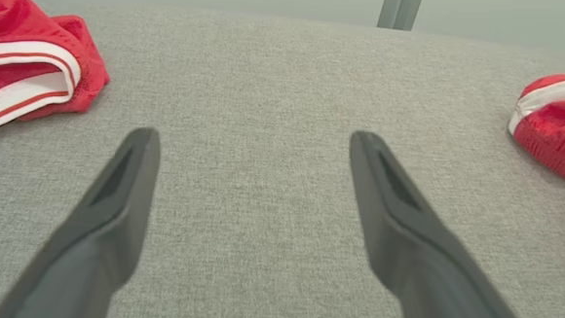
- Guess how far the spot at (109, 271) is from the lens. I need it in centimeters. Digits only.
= 8.0
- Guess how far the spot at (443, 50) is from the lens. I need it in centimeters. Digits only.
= 48.6
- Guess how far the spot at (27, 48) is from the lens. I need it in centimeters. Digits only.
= 26.7
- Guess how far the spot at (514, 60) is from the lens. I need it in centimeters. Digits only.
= 49.1
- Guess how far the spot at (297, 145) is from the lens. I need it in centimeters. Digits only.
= 30.9
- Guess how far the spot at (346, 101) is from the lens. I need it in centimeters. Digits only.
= 35.8
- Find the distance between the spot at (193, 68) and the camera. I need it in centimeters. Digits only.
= 36.4
